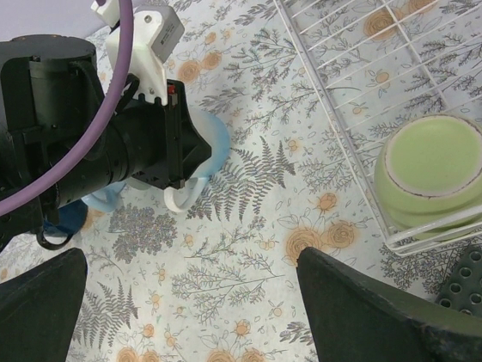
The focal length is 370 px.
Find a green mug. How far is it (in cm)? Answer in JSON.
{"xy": [443, 172], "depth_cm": 22.5}
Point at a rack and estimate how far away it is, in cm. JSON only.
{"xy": [405, 59], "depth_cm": 39.1}
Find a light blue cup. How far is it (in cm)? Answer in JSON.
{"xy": [105, 199], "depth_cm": 55.4}
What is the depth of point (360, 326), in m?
0.094
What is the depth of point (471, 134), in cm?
22.1
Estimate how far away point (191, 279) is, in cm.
48.2
